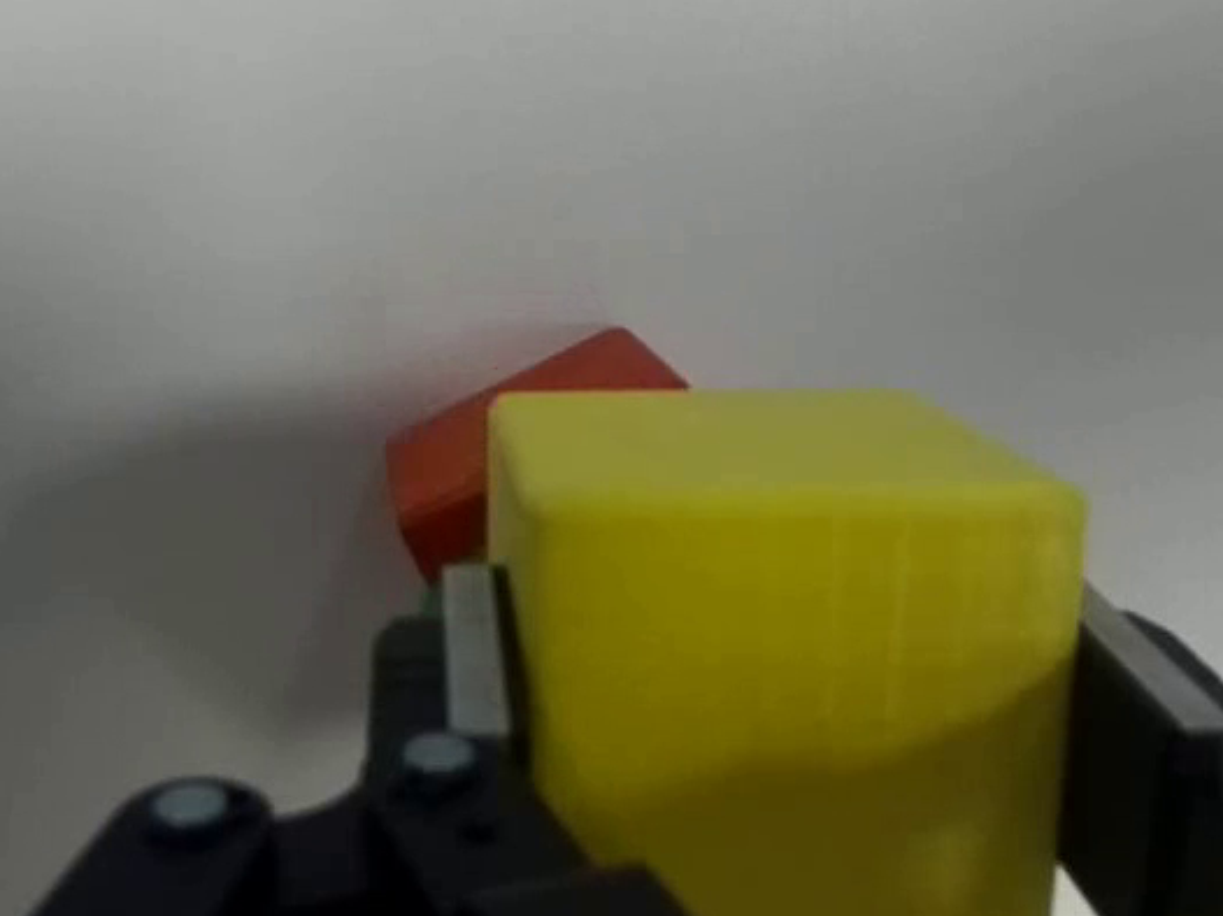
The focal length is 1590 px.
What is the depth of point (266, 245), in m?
0.279
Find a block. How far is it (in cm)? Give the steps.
Pixel: (787, 559)
Edges: (531, 693), (1066, 693)
Size in pixels = 1066 - 531 = 535 px
Real size ≈ 4.9 cm
Depth = focal length × real size / size in pixels = 1590 × 4.9 / 535 = 14.6 cm
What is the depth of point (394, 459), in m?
0.277
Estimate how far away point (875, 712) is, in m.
0.143
